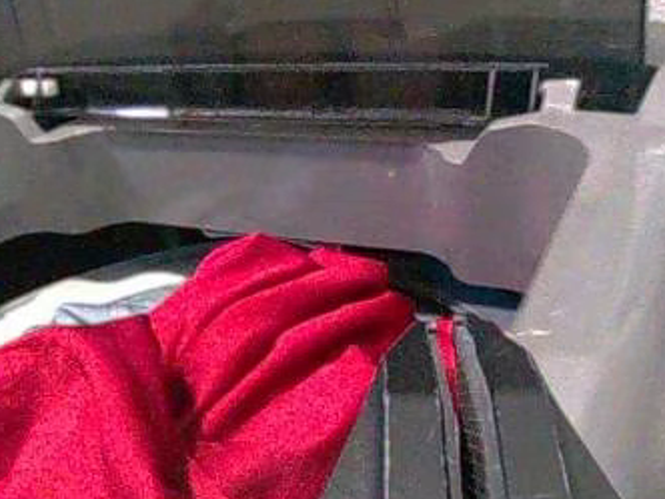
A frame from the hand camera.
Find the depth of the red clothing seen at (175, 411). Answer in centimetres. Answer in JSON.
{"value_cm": 29.4}
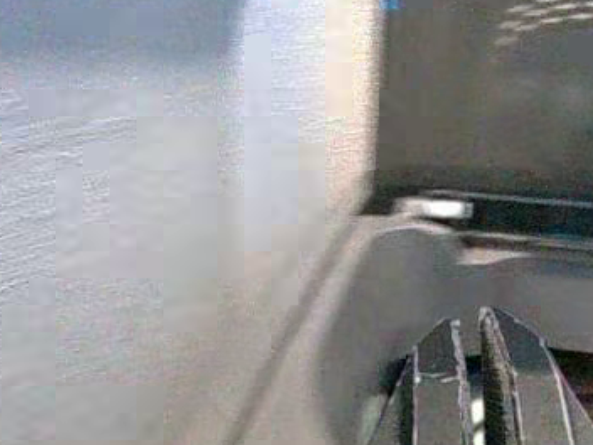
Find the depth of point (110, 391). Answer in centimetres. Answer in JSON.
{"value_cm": 51.1}
